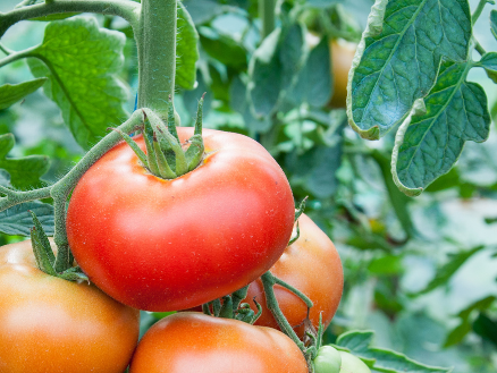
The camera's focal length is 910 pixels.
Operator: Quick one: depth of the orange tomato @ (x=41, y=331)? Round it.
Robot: 35 cm
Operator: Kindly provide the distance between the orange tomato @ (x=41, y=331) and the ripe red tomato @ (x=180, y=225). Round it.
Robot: 7 cm
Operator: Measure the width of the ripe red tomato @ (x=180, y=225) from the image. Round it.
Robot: 8 cm
